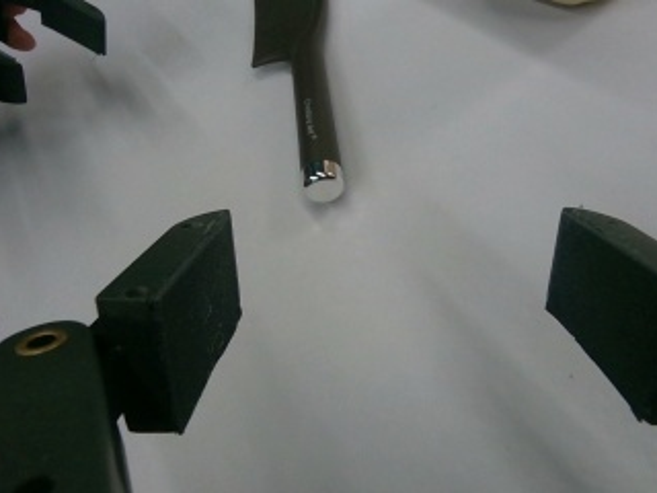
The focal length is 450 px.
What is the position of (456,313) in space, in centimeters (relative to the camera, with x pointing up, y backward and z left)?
(-2.5, -16.5, -4.9)

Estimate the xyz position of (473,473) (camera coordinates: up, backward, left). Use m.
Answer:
(-0.073, -0.139, -0.046)

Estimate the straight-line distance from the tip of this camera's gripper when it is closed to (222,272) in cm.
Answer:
4.3

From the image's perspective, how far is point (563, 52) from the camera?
20.5 cm

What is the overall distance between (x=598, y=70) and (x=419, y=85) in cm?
8.3

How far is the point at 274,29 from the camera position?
28.3 cm

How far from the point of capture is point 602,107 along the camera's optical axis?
0.184 meters

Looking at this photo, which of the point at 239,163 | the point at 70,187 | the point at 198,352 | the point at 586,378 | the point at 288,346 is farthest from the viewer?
the point at 70,187

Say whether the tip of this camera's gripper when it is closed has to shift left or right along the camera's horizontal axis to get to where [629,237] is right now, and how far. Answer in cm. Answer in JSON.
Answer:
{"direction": "right", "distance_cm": 4.0}

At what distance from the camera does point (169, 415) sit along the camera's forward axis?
2.96 inches

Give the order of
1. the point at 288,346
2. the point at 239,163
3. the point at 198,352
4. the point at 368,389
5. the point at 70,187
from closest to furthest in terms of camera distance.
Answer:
the point at 198,352, the point at 368,389, the point at 288,346, the point at 239,163, the point at 70,187

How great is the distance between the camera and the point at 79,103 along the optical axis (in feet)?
1.085

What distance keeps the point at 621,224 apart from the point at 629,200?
0.094 m

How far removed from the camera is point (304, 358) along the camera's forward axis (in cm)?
17.9

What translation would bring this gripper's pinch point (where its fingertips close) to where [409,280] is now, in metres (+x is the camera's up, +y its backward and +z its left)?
(-0.007, -0.067, -0.015)

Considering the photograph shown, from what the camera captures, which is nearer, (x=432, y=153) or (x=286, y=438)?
(x=286, y=438)

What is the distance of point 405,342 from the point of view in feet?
0.549

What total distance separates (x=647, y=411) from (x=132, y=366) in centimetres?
8.6

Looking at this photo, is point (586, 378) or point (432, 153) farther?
point (432, 153)

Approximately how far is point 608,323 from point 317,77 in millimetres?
195

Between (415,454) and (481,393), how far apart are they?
0.100ft

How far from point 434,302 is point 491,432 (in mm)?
50

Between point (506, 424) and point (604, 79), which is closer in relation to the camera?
point (506, 424)

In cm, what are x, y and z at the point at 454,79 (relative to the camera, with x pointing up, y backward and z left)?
(8.5, -22.1, -6.4)

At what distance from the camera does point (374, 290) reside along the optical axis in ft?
0.597

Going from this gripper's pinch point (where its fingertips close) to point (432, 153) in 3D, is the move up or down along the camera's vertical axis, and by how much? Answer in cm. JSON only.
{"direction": "up", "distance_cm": 5.0}

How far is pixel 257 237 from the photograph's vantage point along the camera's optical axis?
0.711ft
